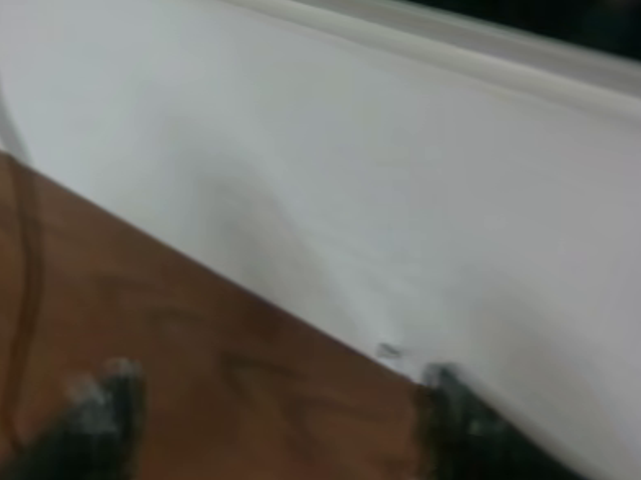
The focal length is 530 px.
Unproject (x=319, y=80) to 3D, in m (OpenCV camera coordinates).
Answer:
(-0.002, -0.141, 0.469)

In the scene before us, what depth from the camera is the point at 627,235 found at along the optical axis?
41.3cm

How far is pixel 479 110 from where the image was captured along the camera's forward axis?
416 mm

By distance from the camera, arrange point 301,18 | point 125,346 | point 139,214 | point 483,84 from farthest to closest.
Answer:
point 139,214
point 125,346
point 301,18
point 483,84

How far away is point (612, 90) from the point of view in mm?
376

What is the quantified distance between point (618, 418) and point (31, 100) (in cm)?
79.6

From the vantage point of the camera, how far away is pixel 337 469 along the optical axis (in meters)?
0.529

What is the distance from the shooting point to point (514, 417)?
0.569m

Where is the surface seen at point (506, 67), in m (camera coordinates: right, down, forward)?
(0.134, -0.126, 0.398)

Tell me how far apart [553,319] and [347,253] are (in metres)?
0.200

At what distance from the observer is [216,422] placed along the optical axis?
54.6cm

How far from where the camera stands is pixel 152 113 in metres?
0.599

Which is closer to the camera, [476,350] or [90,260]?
[476,350]

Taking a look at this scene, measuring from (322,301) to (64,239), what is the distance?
0.375m

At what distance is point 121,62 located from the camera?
0.583 meters

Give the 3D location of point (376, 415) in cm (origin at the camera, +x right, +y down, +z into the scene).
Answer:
(5.9, 18.8, 58.1)

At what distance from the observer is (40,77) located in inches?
26.57

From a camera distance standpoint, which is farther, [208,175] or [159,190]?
[159,190]

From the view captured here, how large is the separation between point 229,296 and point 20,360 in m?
0.252

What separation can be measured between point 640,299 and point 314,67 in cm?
32.1

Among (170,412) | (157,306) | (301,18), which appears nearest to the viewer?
(301,18)

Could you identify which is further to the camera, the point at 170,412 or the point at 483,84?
the point at 170,412

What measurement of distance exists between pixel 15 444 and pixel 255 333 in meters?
0.277
